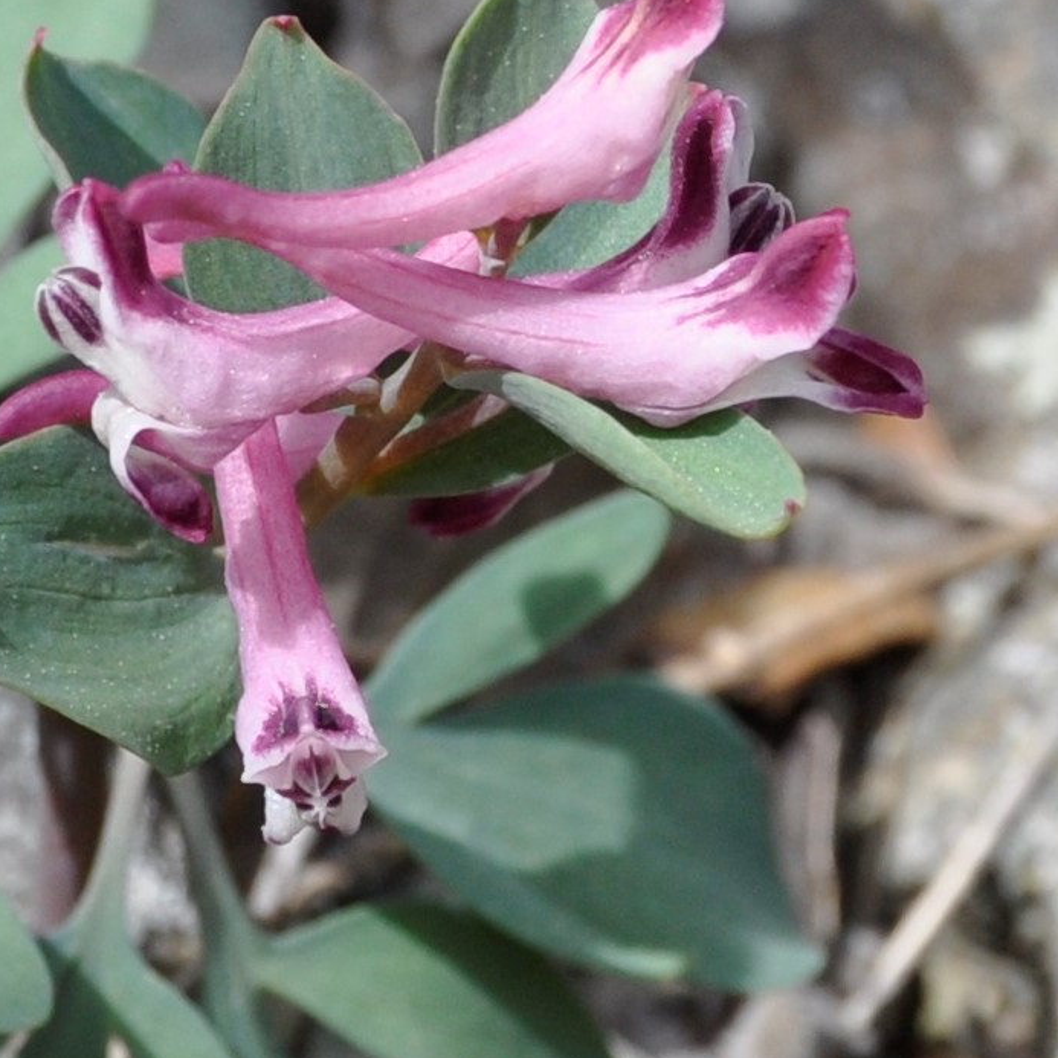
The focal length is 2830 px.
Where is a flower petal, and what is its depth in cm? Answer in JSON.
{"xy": [510, 154], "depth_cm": 7.8}
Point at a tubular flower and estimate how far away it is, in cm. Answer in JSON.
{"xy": [657, 299], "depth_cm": 7.9}
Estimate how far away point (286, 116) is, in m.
0.09
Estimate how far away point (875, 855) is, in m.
0.13
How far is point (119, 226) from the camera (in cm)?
7.6
